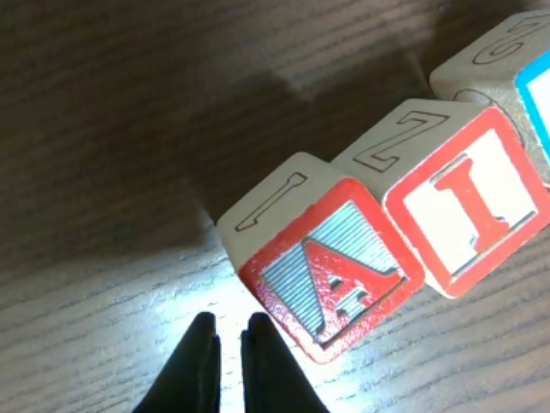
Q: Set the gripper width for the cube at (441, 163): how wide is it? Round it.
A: It's about 3 cm across.
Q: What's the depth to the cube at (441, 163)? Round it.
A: It's roughly 9 cm from the lens.
